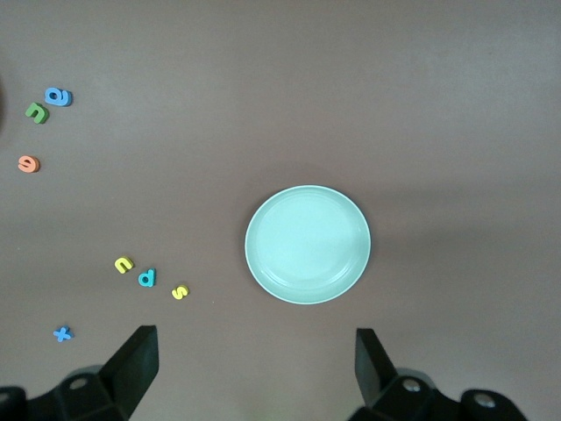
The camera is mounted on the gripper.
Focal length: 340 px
**Question:** How far must I push the gripper forward so the fingertips line up with the blue plate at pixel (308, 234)?
**Answer:** 0.391 meters

